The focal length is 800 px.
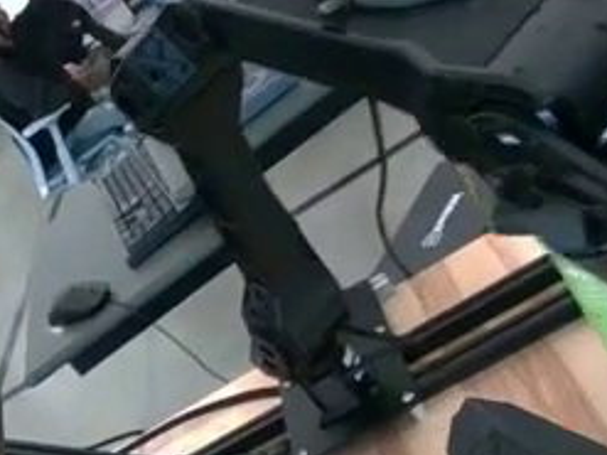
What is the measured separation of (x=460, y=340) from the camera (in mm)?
748

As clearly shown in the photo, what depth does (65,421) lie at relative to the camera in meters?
2.774

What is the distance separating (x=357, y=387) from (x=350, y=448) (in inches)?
2.26

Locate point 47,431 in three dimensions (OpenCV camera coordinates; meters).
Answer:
(-0.934, 0.747, 2.779)

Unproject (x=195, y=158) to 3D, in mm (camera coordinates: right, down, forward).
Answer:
(-74, -46, 538)

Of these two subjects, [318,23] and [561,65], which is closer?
[561,65]

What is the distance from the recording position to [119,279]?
1.144m

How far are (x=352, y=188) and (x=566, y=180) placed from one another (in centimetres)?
255.5

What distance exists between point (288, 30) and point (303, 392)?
44.7 centimetres

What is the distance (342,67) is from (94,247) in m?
0.974

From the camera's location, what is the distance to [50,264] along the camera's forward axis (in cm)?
134.0

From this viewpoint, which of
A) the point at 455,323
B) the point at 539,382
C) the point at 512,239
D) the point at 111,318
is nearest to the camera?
the point at 539,382

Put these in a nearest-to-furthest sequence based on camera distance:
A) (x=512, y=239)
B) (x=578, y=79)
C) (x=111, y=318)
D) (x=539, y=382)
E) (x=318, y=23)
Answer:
(x=578, y=79) → (x=318, y=23) → (x=539, y=382) → (x=512, y=239) → (x=111, y=318)

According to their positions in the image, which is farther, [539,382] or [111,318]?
[111,318]

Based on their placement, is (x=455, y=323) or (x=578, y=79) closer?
(x=578, y=79)

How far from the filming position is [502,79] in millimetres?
326

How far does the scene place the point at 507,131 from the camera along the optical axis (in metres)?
0.329

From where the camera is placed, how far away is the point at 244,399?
85.4 cm

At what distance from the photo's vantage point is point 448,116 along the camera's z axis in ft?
1.151

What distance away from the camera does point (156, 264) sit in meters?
1.122

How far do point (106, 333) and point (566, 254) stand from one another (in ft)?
2.651

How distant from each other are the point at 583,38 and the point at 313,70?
126 millimetres

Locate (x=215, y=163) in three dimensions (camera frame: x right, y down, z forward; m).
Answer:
(-0.062, -0.043, 0.548)
